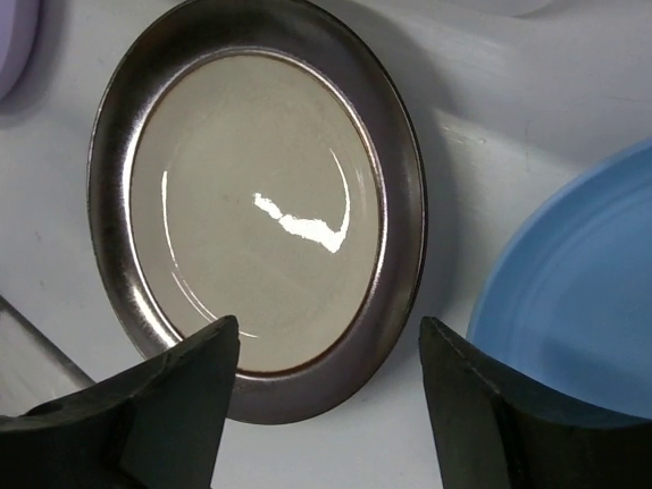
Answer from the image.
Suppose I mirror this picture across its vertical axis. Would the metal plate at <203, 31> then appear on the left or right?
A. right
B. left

A

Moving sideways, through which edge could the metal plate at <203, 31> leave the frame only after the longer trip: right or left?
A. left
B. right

B

